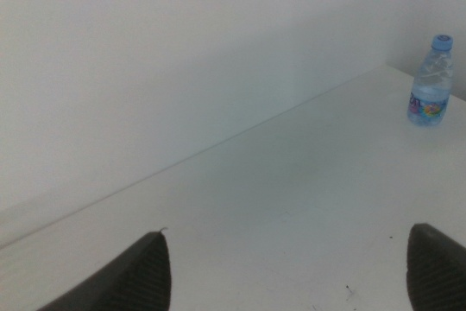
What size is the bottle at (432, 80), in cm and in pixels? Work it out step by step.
True size ≈ 16.0 cm
Edge pixels: (424, 125), (442, 35)
Size in pixels = √((442 - 424)² + (125 - 35)²) = 92 px
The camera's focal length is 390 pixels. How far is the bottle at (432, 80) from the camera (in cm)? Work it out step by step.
Distance from the camera = focal length × true size / size in pixels = 390 × 16.0 / 92 = 67.8 cm
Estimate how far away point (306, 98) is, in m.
0.815
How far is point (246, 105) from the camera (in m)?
0.726
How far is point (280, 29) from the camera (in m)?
0.680
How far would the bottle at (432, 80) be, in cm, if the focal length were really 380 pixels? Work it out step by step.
Distance from the camera = focal length × true size / size in pixels = 380 × 16.0 / 92 = 66.1 cm
